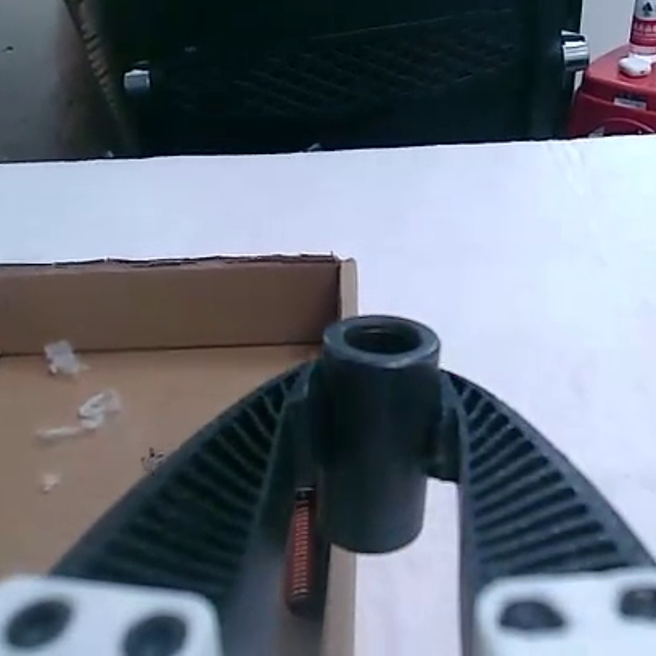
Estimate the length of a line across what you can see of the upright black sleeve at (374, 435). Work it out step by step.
Actual size ≈ 4.2 cm
Endpoints: (362, 551), (387, 316)
Size in pixels = √((387 - 362)² + (551 - 316)²) = 236 px
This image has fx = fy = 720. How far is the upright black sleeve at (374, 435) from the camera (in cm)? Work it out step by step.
Depth = focal length × actual size / size in pixels = 720 × 4.2 / 236 = 12.8 cm
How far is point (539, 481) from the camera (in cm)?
9.9
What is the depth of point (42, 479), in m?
0.258
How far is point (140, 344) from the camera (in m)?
0.315
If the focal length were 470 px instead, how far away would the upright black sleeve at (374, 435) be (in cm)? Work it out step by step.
Depth = focal length × actual size / size in pixels = 470 × 4.2 / 236 = 8.4 cm
